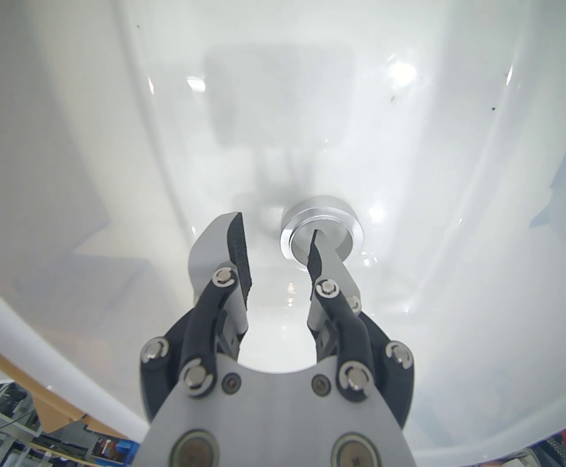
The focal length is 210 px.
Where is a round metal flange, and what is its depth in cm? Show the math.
Position in the image: (329, 214)
Edges: (279, 241), (358, 221)
Span in the image = sqrt((358 - 279)^2 + (241 - 221)^2) = 81 px
Actual span ≈ 4.8 cm
Depth = focal length * actual span / span in the image = 210 * 4.8 / 81 = 12.4 cm
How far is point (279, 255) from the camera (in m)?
0.147
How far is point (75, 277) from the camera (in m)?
0.117
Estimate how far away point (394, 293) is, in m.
0.162
